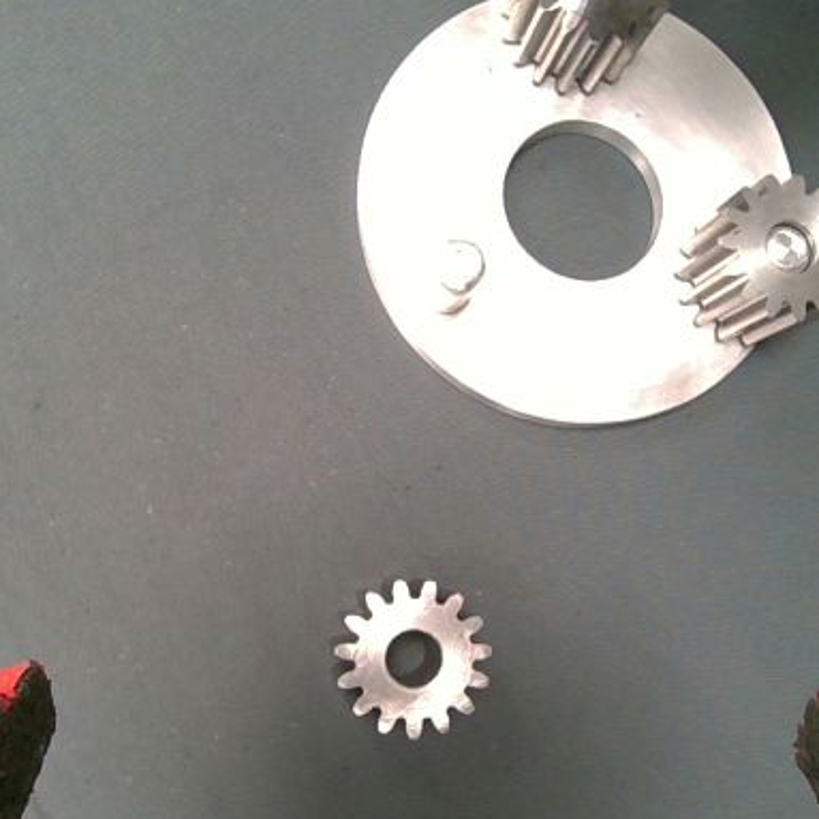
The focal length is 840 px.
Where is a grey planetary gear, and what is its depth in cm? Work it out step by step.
Location: (582, 35)
Edge pixels: (507, 38), (644, 38)
Size in the image = 644 − 507 = 137 px
Real size ≈ 4.0 cm
Distance from the camera = focal length × real size ÷ size in the image = 840 × 4.0 ÷ 137 = 24.5 cm
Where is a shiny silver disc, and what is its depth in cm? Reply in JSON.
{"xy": [544, 345], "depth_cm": 24.6}
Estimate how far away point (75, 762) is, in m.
0.231
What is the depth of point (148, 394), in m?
0.240
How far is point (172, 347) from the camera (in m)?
0.242
